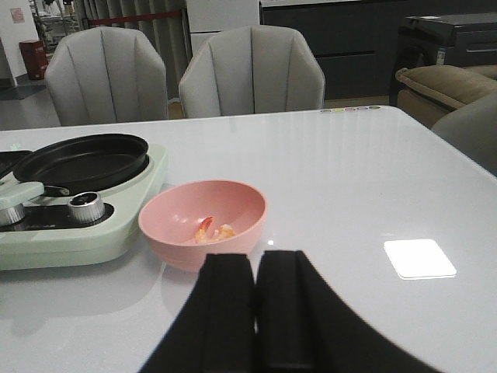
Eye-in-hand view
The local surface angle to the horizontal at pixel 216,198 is 67°.
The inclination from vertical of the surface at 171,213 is 20°.
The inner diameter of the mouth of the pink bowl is 12.8 cm.
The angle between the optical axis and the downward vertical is 63°.
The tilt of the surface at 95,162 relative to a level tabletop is 1°.
